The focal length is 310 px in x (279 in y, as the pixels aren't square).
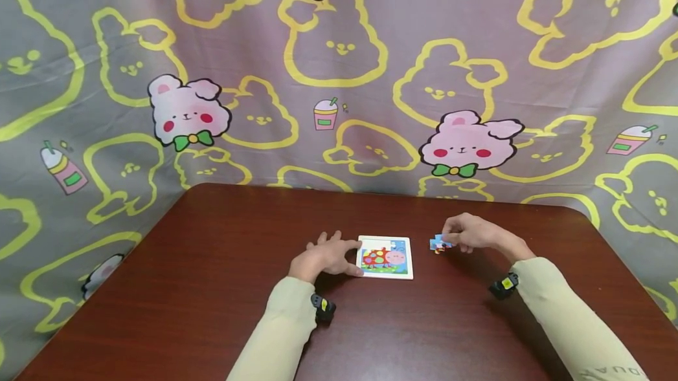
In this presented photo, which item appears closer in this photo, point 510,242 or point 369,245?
point 510,242

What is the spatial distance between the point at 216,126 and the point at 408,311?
59.2cm

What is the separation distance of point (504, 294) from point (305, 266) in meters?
0.327

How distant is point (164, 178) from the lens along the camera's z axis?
70.2 cm

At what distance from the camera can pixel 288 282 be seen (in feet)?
1.482

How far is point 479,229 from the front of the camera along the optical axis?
0.530 m

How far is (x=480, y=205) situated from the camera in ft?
2.497

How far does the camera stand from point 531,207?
2.481 ft

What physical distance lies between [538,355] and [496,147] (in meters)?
0.412

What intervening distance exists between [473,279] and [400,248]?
0.491ft

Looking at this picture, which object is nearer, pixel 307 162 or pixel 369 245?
pixel 369 245

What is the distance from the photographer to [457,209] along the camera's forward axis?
2.490 ft

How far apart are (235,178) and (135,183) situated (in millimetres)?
238

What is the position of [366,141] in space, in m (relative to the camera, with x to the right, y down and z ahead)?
(0.065, -0.128, 0.705)

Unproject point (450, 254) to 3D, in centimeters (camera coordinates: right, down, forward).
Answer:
(22.8, 14.6, 62.0)

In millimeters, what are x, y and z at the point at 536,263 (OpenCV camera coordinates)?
(300, 123, 454)

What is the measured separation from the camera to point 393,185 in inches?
30.97

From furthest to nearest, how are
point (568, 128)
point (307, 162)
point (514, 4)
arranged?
point (307, 162) > point (568, 128) > point (514, 4)

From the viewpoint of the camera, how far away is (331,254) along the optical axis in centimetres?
51.9

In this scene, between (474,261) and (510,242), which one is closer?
(510,242)

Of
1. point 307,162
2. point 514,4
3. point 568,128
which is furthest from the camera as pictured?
point 307,162

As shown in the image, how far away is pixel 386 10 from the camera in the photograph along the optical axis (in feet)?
1.594

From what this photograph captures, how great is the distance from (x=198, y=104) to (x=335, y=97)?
302 mm
